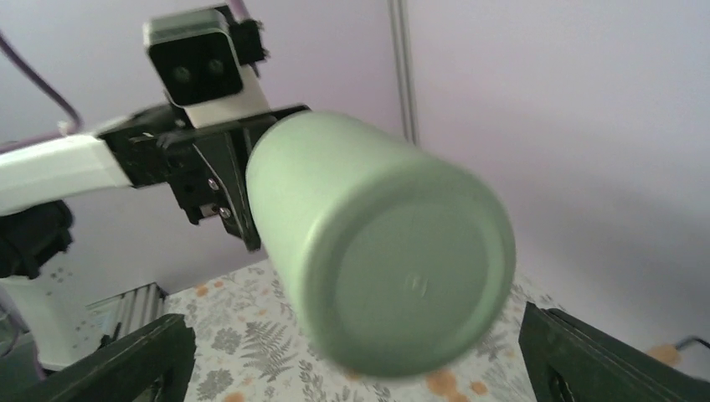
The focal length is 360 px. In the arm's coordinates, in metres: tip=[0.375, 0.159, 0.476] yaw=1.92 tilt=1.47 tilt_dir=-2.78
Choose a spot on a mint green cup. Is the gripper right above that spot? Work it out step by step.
Mint green cup: at (383, 225)
Where the gripper would land: (363, 332)
Error right in the picture: about 0.007 m
Error up in the picture: about 0.003 m
Picture right, in the arm's axes = (cos(yaw), sin(yaw)) = (cos(1.92), sin(1.92)) = (-0.342, 0.940)
Picture up, in the arm's axes = (-sin(yaw), cos(yaw)) = (-0.940, -0.342)
Move = error right * picture right + error up * picture up = 0.007 * (-0.342, 0.940) + 0.003 * (-0.940, -0.342) = (-0.005, 0.006) m
Target = tip + move = (0.375, 0.159) + (-0.005, 0.006) = (0.370, 0.165) m
Distance to move = sqrt((-0.005)^2 + 0.006^2) = 0.008 m
Lined up (within 0.02 m)? 0.008 < 0.02, so yes
